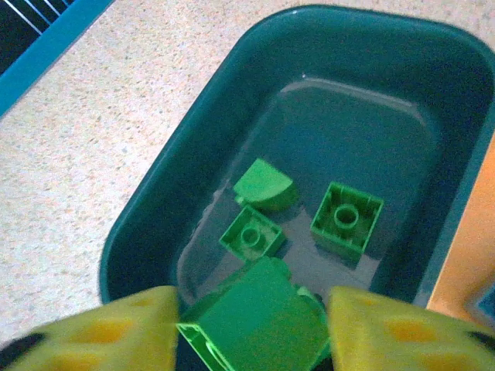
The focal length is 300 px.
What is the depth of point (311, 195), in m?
0.224
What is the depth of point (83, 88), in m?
0.340
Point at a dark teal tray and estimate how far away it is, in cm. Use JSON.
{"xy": [372, 102], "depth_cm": 23.8}
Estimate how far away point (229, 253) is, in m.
0.224
